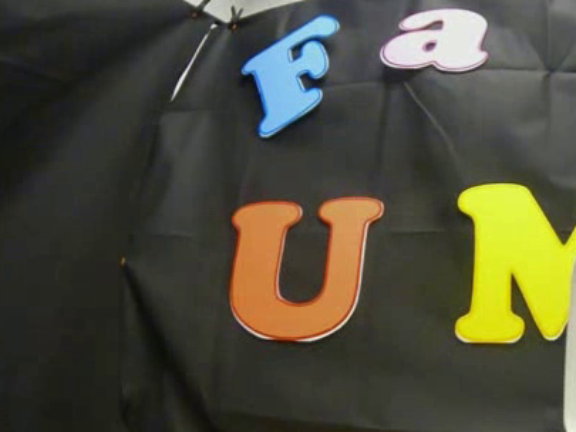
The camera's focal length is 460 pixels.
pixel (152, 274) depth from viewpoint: 34.9 inches.
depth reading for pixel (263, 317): 30.5 inches.
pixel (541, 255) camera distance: 23.6 inches.
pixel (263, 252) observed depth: 32.0 inches.
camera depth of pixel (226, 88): 39.1 inches.
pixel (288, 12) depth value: 40.4 inches.
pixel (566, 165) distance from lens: 24.8 inches.
